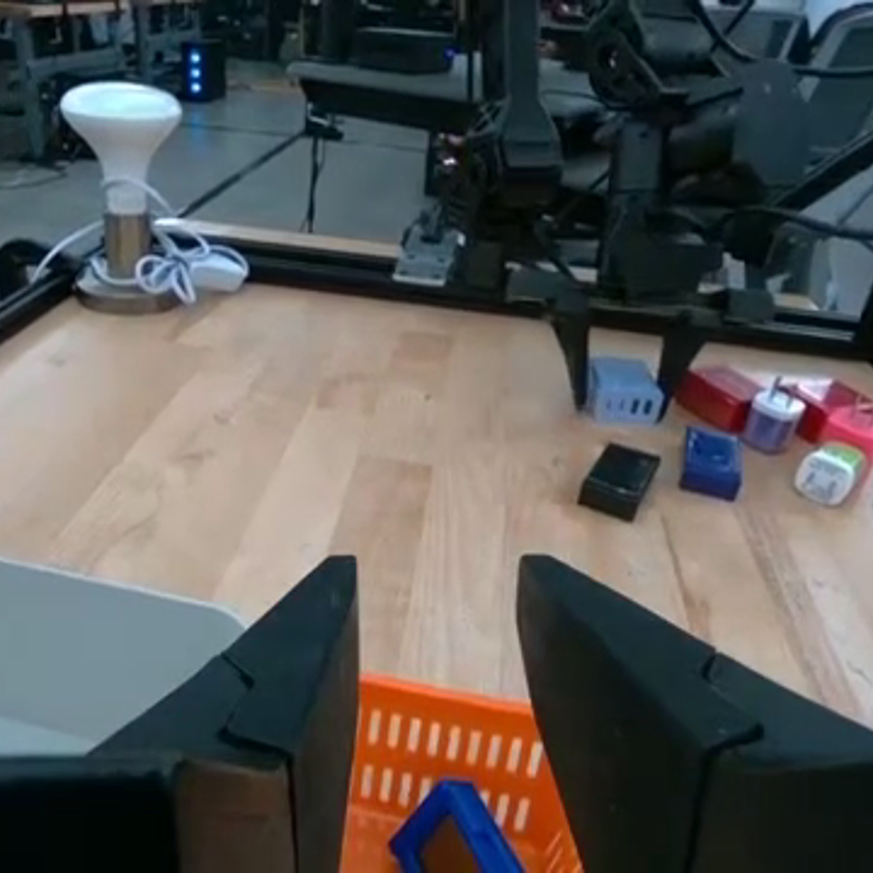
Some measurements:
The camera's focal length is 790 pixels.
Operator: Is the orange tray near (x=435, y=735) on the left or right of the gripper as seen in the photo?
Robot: right
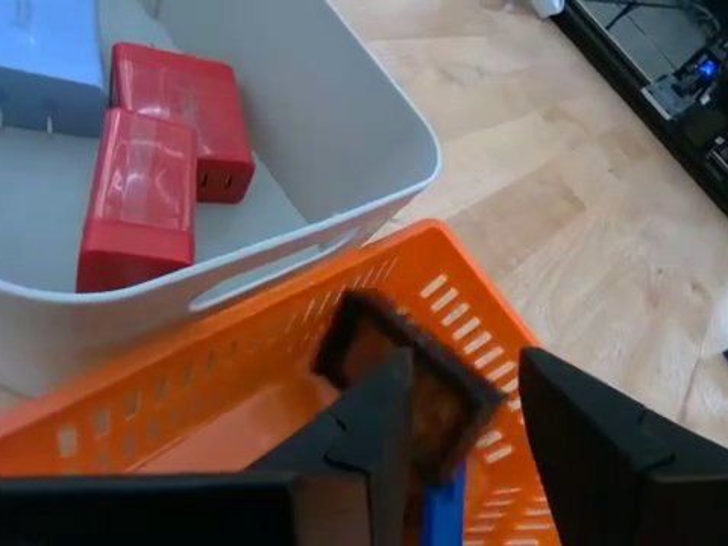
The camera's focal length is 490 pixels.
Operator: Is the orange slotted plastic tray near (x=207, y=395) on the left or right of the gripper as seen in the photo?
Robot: left
